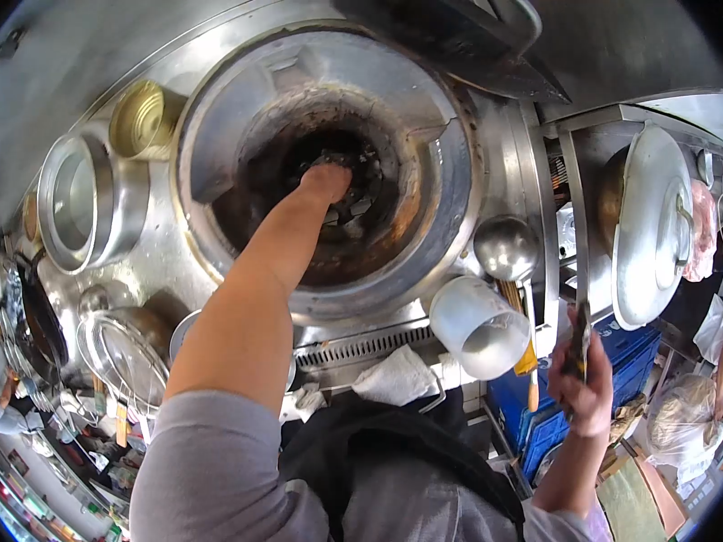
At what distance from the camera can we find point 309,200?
1.193ft

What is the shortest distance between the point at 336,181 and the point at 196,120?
0.254 meters

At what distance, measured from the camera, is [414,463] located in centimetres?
22.8

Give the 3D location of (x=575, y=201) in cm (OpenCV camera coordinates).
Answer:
(39.7, -13.0, 39.0)

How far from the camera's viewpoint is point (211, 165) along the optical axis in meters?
0.367

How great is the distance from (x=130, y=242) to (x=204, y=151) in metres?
0.349

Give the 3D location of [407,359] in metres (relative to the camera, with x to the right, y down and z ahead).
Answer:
(0.091, 0.173, 0.522)

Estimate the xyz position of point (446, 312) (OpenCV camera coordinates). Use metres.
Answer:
(0.147, 0.072, 0.461)

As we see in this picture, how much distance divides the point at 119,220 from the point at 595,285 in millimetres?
991

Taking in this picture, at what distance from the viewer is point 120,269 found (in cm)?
52.6

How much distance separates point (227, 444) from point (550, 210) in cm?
60.4

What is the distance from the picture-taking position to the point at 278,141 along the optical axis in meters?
0.573

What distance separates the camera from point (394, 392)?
0.506 meters

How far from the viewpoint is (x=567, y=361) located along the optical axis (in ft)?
0.771

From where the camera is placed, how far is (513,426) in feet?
3.590

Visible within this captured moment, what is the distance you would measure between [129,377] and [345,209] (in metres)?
0.714

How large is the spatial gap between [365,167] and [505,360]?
1.901ft

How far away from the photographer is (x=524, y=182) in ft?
1.594
